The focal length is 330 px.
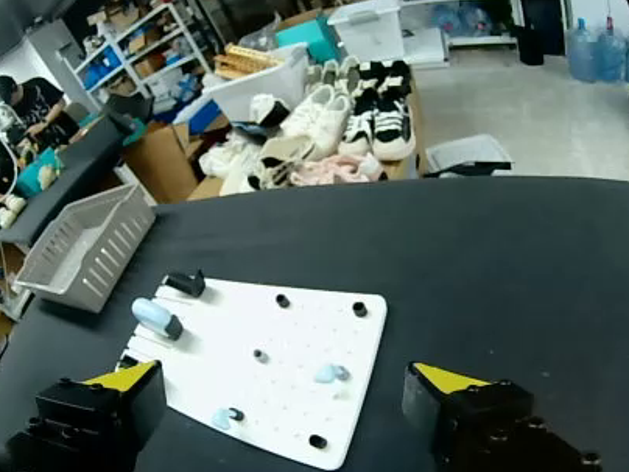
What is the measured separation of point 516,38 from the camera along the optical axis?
2.02 m

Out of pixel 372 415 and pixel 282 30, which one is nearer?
pixel 372 415

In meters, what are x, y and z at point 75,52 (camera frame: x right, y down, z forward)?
(-3.664, -2.978, 3.548)

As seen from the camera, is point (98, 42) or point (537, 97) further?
point (98, 42)

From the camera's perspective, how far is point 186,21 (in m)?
2.72

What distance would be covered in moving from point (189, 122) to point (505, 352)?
2195 mm

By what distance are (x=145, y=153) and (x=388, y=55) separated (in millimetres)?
1293

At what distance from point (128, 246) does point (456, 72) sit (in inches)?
103.12

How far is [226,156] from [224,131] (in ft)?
3.53

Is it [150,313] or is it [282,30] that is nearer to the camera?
[150,313]

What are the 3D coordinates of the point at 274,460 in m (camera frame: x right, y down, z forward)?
(-0.029, 0.185, 0.224)

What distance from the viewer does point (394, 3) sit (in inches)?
43.87

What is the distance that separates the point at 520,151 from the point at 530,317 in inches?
61.38

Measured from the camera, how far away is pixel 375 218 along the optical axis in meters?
0.37

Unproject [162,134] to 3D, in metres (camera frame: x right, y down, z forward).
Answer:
(-0.751, -0.517, 1.467)

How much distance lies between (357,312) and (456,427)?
218 millimetres

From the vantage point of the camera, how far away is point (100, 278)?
44.2 cm

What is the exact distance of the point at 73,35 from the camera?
11.001 feet

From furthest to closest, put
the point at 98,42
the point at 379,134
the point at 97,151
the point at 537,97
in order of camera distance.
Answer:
the point at 98,42 → the point at 537,97 → the point at 97,151 → the point at 379,134

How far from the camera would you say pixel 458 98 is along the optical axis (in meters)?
1.94

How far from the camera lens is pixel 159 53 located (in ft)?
10.60

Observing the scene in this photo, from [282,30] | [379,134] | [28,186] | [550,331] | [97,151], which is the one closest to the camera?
[550,331]

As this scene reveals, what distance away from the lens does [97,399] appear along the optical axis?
0.06 meters
